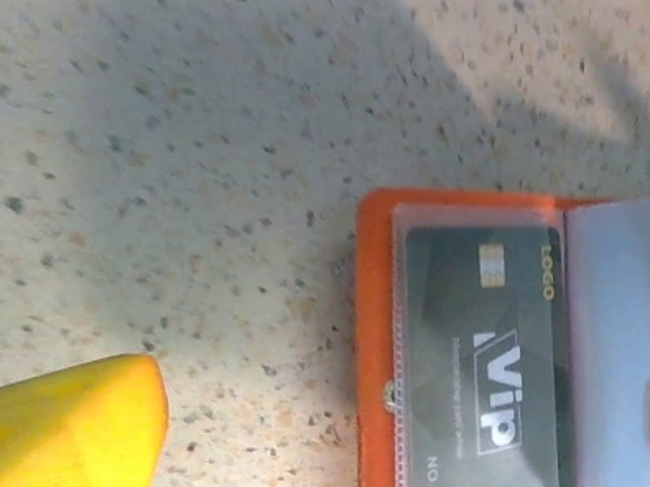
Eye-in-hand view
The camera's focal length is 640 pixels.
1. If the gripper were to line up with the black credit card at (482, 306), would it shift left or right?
Right.
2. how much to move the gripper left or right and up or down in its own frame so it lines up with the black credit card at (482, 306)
1.8 centimeters to the right, 3.7 centimeters down.
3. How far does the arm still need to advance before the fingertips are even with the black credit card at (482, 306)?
6.4 centimeters.
